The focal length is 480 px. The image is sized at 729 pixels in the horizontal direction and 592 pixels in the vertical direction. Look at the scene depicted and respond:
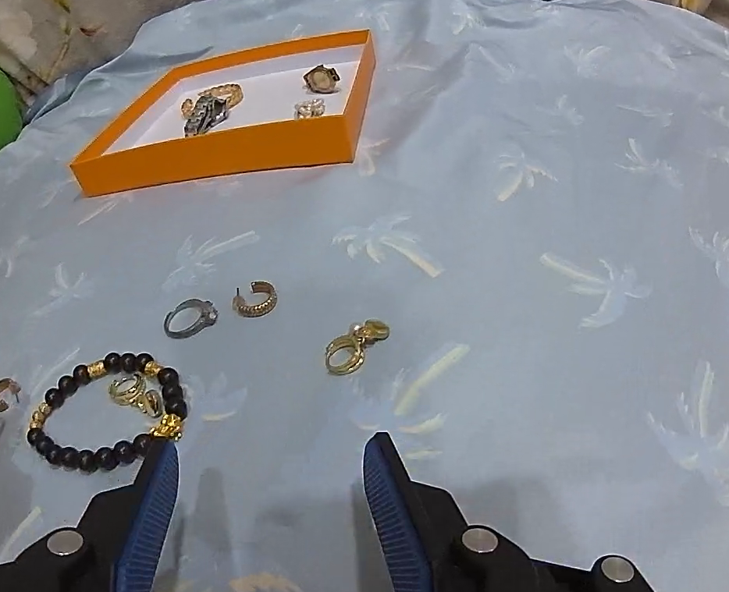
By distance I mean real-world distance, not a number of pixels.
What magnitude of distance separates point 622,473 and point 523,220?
0.421 ft

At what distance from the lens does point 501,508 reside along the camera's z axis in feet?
0.404

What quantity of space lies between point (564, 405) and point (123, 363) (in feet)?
0.543

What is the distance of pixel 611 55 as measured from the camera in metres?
0.358

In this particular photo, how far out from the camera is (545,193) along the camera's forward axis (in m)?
0.234

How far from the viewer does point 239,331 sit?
0.188m

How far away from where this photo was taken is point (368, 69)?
368 mm

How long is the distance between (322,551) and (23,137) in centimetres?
57.2

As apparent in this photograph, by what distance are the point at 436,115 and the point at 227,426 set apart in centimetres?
24.3

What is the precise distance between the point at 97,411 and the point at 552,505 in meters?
0.165

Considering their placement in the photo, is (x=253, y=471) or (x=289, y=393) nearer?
(x=253, y=471)

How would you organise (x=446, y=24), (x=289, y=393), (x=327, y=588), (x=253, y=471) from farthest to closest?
(x=446, y=24) → (x=289, y=393) → (x=253, y=471) → (x=327, y=588)

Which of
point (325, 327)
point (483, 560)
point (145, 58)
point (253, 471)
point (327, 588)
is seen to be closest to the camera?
point (483, 560)

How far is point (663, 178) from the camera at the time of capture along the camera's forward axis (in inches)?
9.33

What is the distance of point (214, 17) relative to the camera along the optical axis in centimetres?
47.5

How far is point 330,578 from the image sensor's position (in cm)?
11.3

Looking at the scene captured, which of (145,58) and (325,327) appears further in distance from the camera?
(145,58)

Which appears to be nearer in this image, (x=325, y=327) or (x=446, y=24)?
(x=325, y=327)

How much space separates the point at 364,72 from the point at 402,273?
0.223m

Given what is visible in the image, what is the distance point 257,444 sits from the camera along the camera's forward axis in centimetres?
14.8

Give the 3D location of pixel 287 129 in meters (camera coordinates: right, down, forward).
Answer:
(-0.042, -0.098, 0.268)

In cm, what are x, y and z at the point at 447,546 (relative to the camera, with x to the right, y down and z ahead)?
(1.7, 4.4, 7.7)

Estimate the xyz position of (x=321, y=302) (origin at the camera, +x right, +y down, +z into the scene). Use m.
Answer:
(-0.017, 0.003, 0.195)
